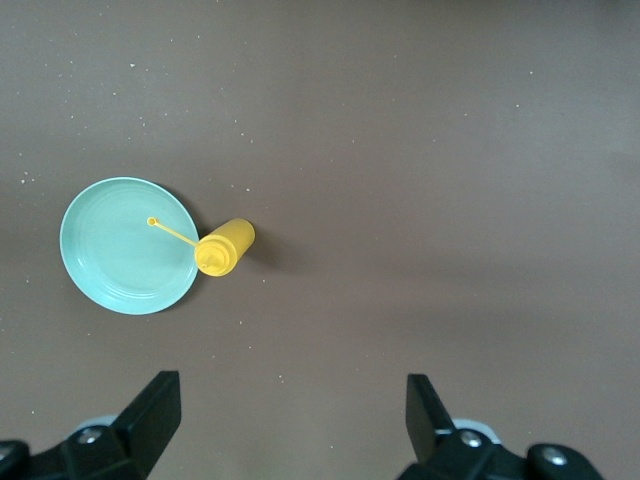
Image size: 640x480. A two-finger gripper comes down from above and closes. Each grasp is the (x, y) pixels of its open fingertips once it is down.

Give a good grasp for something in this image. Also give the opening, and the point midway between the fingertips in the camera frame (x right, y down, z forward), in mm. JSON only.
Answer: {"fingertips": [[191, 252], [248, 258]], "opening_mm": 66, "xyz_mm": [-119, 16, 447]}

